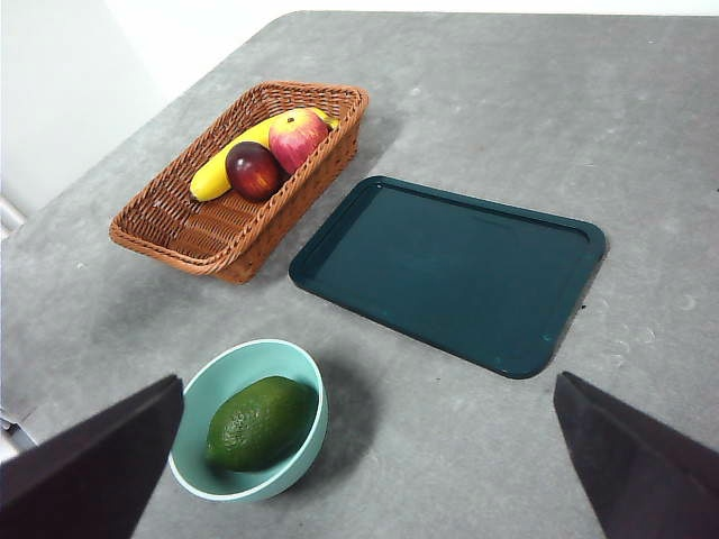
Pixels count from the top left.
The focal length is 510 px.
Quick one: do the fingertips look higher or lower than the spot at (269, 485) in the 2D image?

In the 2D image, the fingertips appear higher than the spot at (269, 485).

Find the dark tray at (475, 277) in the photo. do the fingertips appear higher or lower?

The fingertips are lower in the photo.

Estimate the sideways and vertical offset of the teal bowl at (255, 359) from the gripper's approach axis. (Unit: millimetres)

Shift 90 mm to the left and 142 mm down.

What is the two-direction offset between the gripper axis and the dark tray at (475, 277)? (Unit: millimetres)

The in-plane displacement from the gripper axis to the dark tray at (475, 277) amounts to 94 mm to the right and 98 mm down.

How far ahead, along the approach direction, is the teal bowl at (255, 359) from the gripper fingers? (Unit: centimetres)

25 cm more.

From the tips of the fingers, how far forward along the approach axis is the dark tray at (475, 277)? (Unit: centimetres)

The dark tray at (475, 277): 31 cm.

